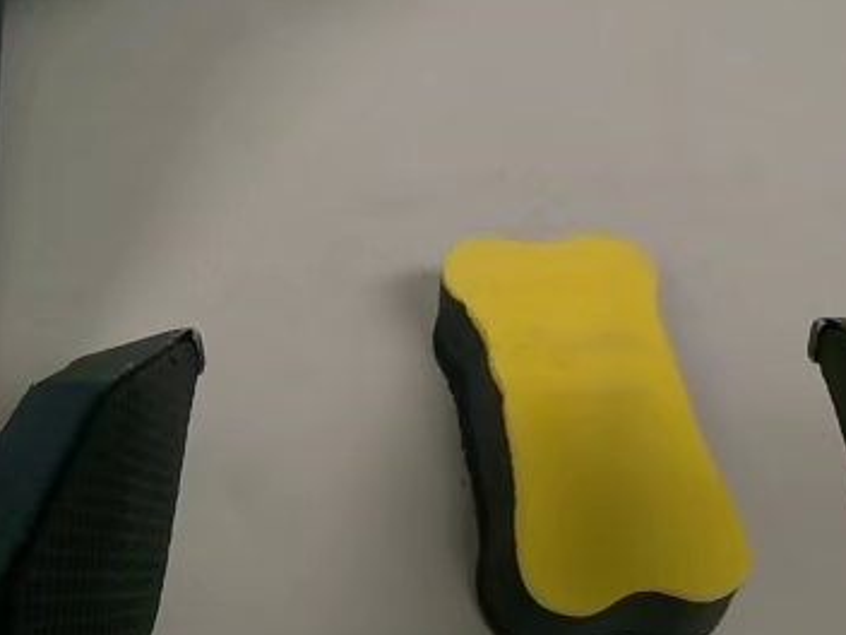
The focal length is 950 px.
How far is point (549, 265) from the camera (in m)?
0.17
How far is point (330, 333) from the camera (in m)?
0.19
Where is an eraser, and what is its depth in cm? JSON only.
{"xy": [587, 443], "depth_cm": 14.5}
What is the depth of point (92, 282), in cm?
18.5
